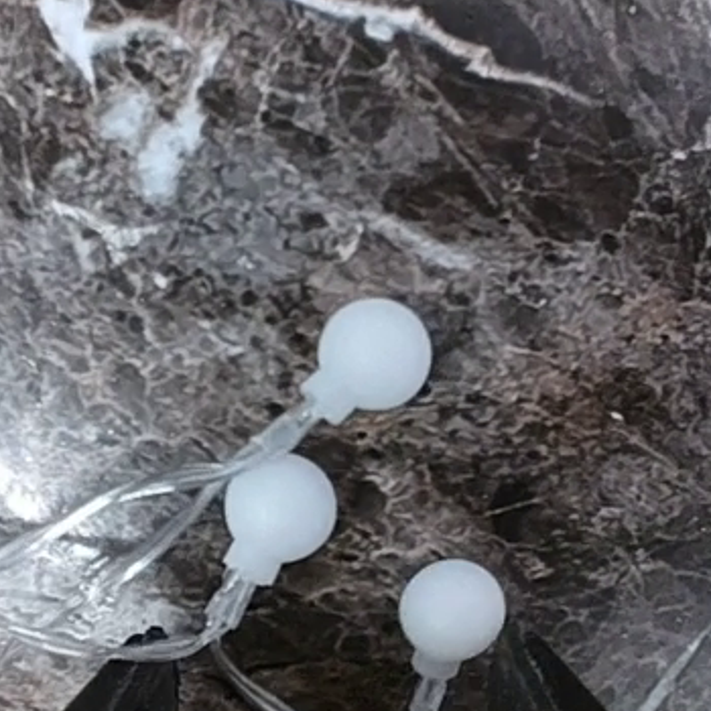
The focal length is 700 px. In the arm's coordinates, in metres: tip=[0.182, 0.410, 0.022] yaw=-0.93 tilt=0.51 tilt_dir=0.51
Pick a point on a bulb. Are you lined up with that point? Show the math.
Bulb: at (451, 608)
Going straight down, the gripper lands at: (330, 648)
Gap right in the image ≈ 0.019 m
Gap up in the image ≈ 0.006 m
Image right, in the arm's axes = (cos(yaw), sin(yaw)) = (cos(-0.93), sin(-0.93)) = (0.598, -0.802)
Image up, in the arm's axes = (-sin(yaw), cos(yaw)) = (0.802, 0.598)
Move = gap right × image right + gap up × image up = 0.019 × (0.598, -0.802) + 0.006 × (0.802, 0.598) = (0.016, -0.012) m
Target = tip + move = (0.182, 0.410) + (0.016, -0.012) = (0.198, 0.398) m
Distance to move = √(0.016² + (-0.012)²) = 0.02000 m
Lined up (within 0.02 m)? 0.02000 ≥ 0.02, so no
